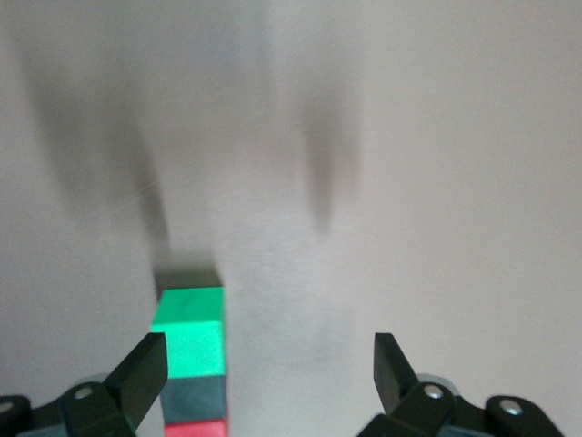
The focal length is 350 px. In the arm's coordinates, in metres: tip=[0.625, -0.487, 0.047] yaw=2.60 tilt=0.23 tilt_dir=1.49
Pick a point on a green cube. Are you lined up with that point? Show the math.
Green cube: pixel (188, 316)
Spot straight below the gripper: (267, 303)
Offset right in the image ≈ -0.038 m
Offset up in the image ≈ 0.015 m (as if seen from straight overhead; perspective puts the point's pixel below the landing spot)
Image right, in the arm's axes = (cos(yaw), sin(yaw)) = (cos(2.60), sin(2.60)) = (-0.857, 0.516)
Image up, in the arm's axes = (-sin(yaw), cos(yaw)) = (-0.516, -0.857)
Move = offset right × image right + offset up × image up = -0.038 × (-0.857, 0.516) + 0.015 × (-0.516, -0.857) = (0.025, -0.032) m
New position = tip + move = (0.625, -0.487) + (0.025, -0.032) = (0.650, -0.519) m
Length of the move = √(0.025² + (-0.032)²) = 0.041 m
Lined up (within 0.02 m)? 0.041 ≥ 0.02, so no
